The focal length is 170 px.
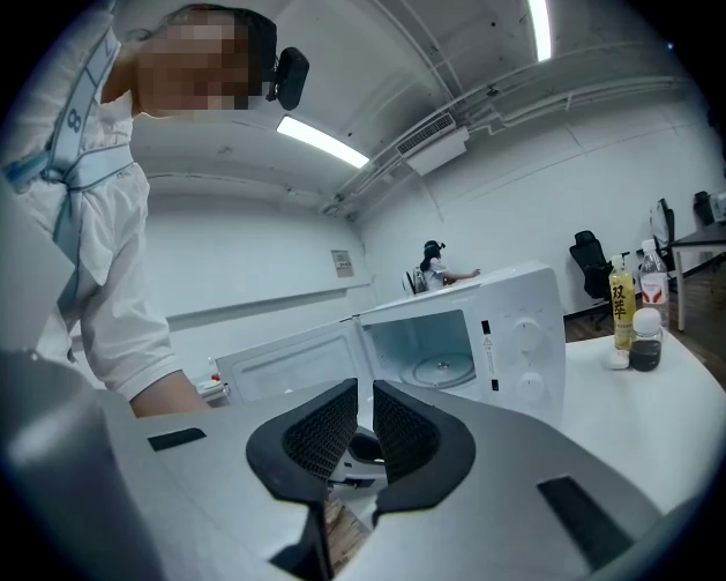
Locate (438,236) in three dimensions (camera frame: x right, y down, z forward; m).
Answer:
(1.225, -0.890, 2.663)

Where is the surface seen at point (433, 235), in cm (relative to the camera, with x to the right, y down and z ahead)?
(116.3, -91.9, 270.6)

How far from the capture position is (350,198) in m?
2.788

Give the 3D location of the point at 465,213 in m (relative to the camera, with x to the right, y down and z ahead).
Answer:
(1.575, -1.193, 2.335)

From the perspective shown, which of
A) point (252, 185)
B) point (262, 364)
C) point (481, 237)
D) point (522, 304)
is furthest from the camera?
point (481, 237)

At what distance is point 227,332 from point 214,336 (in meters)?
0.171

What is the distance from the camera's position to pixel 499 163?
6.091ft

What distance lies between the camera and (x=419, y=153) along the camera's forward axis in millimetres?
1968

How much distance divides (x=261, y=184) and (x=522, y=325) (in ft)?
9.133

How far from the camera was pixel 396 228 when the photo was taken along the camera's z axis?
3.104 m

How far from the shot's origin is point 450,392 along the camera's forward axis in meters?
0.312

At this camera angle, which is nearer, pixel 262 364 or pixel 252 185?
pixel 262 364

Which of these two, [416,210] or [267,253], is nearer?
[267,253]

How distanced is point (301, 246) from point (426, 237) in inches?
80.97

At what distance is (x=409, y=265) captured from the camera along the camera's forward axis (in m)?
3.049

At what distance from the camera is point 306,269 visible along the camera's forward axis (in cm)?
262.3

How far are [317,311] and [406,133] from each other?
2735 millimetres

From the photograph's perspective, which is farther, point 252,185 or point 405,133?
point 252,185

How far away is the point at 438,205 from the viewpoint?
257.5 centimetres

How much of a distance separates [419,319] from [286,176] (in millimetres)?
2763

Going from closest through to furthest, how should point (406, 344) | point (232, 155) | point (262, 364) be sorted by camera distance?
1. point (262, 364)
2. point (406, 344)
3. point (232, 155)

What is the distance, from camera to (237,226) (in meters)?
2.012

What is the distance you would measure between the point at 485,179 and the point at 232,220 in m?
3.683
